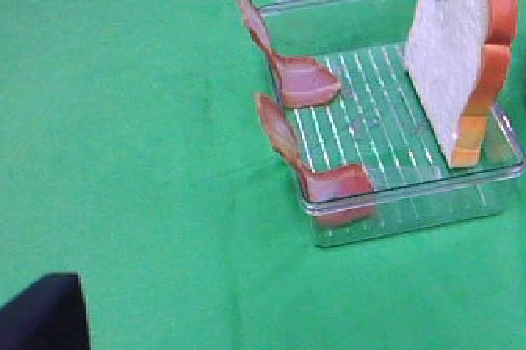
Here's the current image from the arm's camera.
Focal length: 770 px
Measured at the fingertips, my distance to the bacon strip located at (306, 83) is 43.8 centimeters.
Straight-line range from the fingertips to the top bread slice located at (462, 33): 35.8 centimeters.
